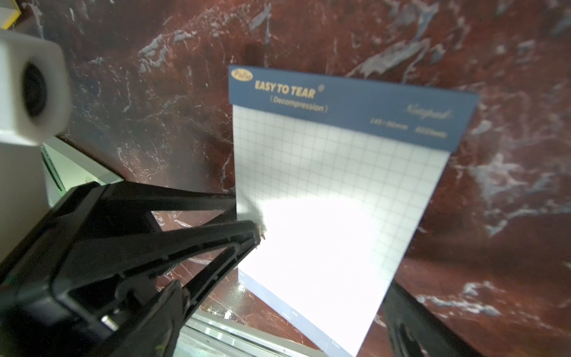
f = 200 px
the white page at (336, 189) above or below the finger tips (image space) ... above
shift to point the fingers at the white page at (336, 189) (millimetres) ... 23 to the right / 44 up
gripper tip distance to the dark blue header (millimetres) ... 81
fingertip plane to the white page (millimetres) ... 13
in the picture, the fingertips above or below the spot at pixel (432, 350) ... above
